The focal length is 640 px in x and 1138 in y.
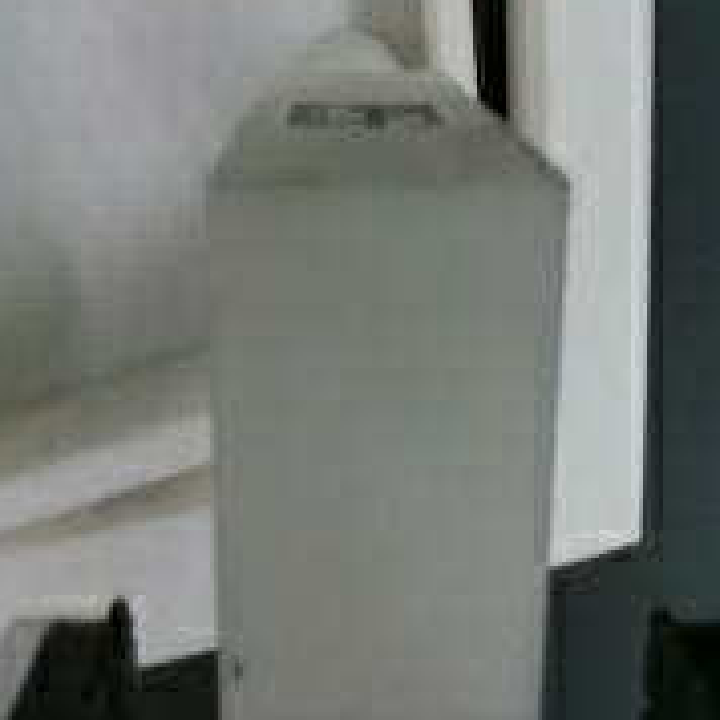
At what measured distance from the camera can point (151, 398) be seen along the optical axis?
0.145 m

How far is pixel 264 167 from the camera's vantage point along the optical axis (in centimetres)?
5.6

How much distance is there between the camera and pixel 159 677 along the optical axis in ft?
0.577

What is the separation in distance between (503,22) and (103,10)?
3.53 inches

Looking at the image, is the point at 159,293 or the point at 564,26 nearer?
the point at 564,26

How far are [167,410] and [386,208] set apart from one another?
99 millimetres

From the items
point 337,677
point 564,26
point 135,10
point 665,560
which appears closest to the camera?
point 337,677

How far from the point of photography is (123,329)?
15.3 cm

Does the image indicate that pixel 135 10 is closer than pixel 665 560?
Yes

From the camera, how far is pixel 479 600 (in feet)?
0.198

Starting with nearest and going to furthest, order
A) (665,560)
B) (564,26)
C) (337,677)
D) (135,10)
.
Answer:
(337,677)
(564,26)
(135,10)
(665,560)

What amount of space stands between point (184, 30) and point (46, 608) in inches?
3.04

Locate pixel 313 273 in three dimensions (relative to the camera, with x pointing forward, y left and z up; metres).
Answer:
(0.054, 0.004, 0.004)

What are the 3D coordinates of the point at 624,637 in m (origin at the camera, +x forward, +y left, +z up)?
(0.180, -0.073, -0.043)

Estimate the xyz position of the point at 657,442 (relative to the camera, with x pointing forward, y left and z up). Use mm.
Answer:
(169, -77, -12)

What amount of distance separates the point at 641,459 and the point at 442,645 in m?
0.093

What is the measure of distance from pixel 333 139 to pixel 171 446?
8.1cm

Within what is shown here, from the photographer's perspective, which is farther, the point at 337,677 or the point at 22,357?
the point at 22,357

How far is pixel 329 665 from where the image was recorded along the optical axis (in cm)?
6.1

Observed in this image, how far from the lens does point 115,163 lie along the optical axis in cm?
14.6

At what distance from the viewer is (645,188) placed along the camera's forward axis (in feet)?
0.411

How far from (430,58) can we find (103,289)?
83 mm

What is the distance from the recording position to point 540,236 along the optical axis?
0.177 feet
